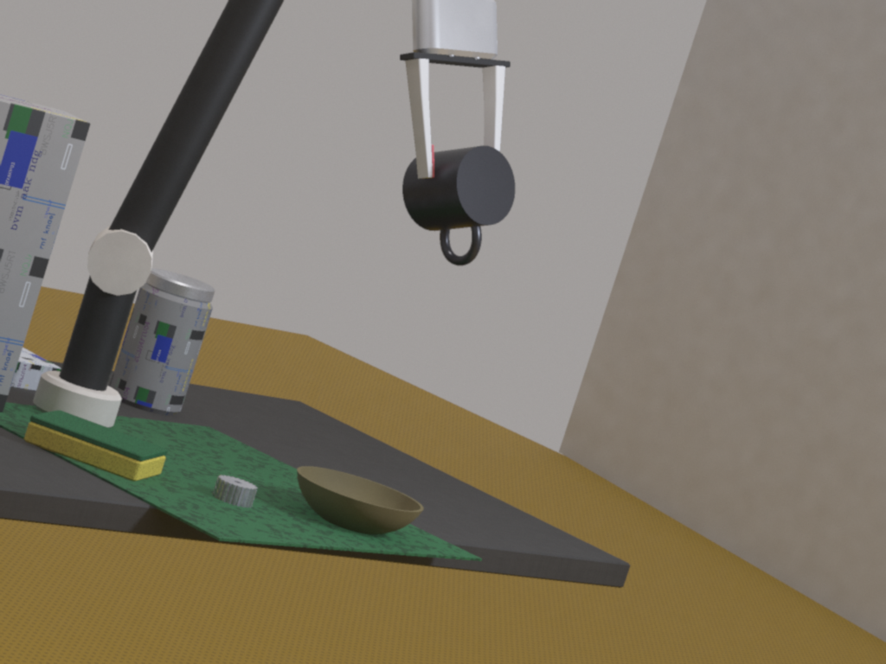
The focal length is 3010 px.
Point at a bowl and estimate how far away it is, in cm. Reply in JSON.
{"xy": [356, 501], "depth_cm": 278.6}
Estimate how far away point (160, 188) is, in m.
2.90
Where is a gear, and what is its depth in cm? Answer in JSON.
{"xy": [234, 491], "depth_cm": 276.8}
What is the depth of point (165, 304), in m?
3.10
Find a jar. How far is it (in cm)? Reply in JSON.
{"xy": [163, 341], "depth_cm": 310.7}
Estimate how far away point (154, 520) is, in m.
2.67
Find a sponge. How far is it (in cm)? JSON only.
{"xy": [95, 445], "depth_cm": 273.7}
